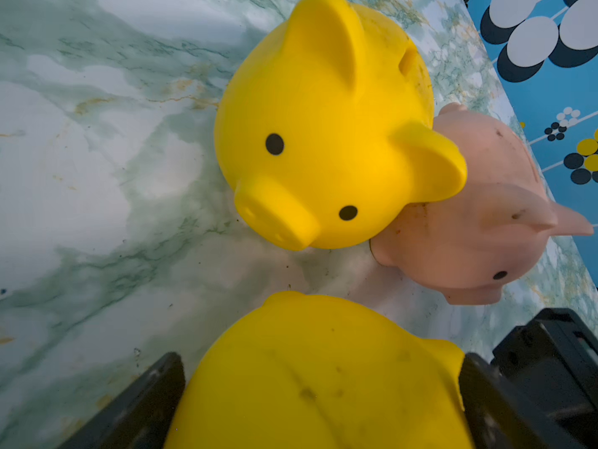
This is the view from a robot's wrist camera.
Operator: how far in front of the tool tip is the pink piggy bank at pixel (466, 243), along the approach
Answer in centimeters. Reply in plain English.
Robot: Along where the gripper points, the separation between its tips and the pink piggy bank at pixel (466, 243) is 7.0 cm.
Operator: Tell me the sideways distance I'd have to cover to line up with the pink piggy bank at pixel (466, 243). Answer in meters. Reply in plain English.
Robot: To be in line with the pink piggy bank at pixel (466, 243), the fingertips should slide 0.084 m to the right.
